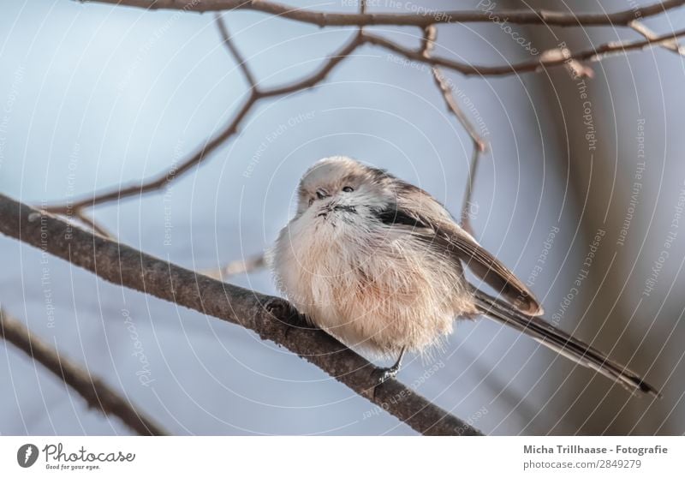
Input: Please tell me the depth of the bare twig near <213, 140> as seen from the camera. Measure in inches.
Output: 12.1
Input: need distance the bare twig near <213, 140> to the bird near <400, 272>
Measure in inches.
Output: 2.6
